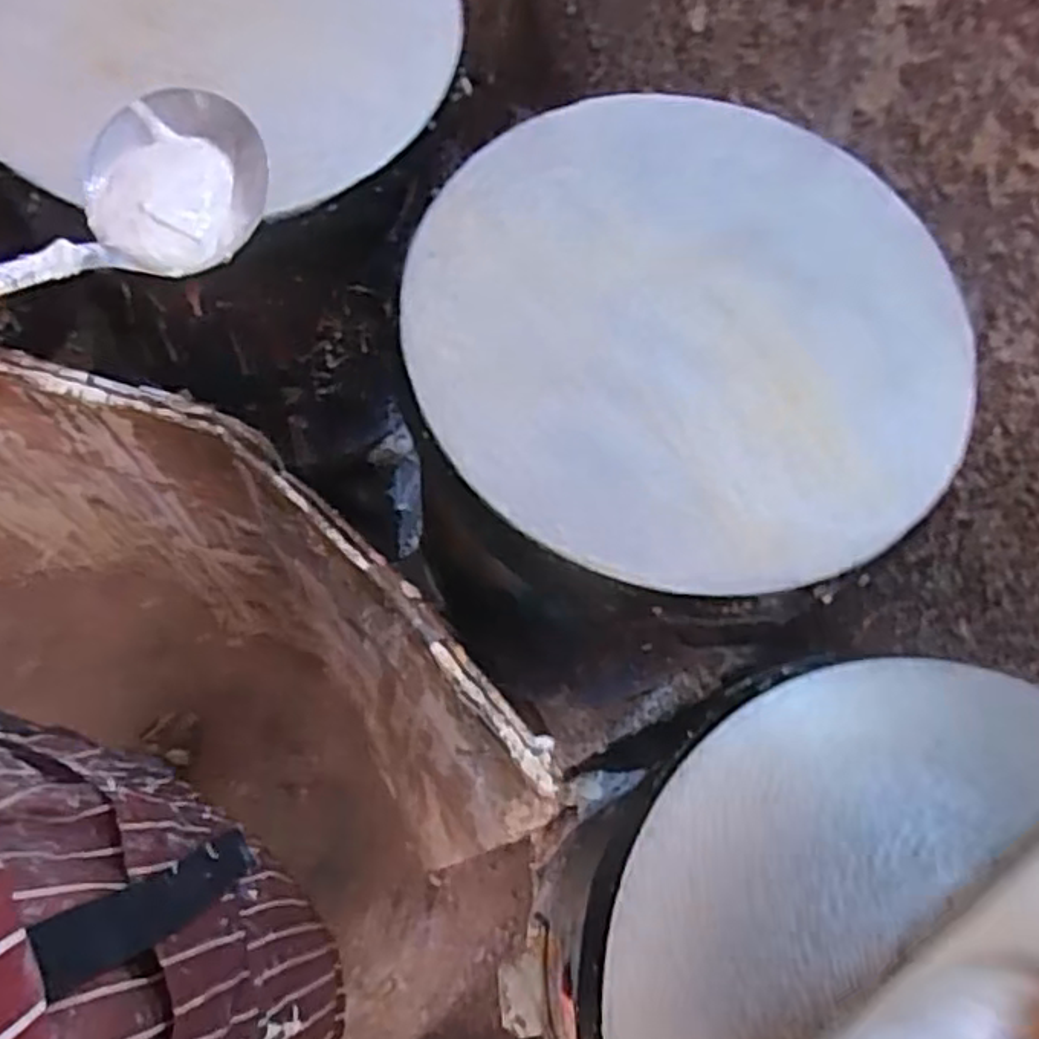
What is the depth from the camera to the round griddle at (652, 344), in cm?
58.3
